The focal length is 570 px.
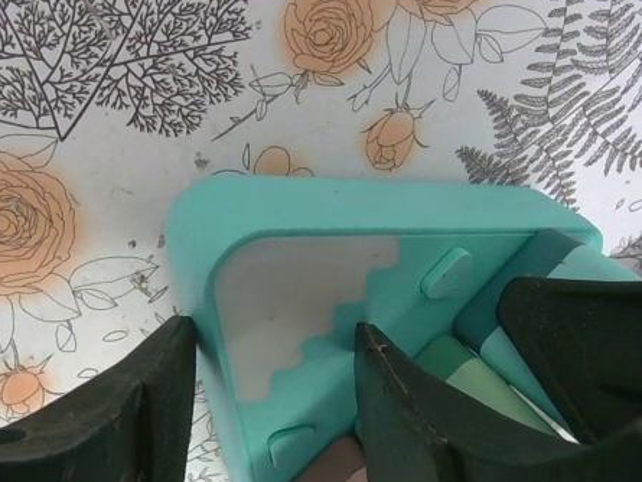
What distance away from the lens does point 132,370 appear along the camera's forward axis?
10.2cm

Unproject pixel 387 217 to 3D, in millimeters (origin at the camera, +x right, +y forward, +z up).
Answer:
(16, 143, 6)

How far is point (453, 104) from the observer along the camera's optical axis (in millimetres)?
185

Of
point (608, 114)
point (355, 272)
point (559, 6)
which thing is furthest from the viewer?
point (608, 114)

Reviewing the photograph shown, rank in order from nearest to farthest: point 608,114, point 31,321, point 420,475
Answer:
point 420,475 < point 31,321 < point 608,114

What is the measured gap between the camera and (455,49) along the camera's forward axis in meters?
0.178

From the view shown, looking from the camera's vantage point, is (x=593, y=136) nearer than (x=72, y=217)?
No

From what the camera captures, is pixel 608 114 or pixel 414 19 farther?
pixel 608 114

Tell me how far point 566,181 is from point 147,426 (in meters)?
0.177

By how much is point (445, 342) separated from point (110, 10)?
0.125 metres

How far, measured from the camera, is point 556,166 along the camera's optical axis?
20.9 cm

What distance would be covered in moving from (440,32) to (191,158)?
3.28 inches

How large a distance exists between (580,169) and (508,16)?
65 mm

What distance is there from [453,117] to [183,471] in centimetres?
13.3

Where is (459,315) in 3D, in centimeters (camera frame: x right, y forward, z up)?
(3.9, 16.3, -2.1)

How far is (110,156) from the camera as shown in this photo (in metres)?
0.152

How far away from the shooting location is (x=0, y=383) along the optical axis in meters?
0.163

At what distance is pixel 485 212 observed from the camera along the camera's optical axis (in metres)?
0.163

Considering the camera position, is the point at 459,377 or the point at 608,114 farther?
the point at 608,114

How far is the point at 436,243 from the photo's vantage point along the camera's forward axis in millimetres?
146

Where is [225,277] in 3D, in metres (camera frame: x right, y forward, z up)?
(-0.021, 0.122, -0.008)

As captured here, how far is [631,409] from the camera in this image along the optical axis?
0.409 ft

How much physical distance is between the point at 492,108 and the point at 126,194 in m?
0.119
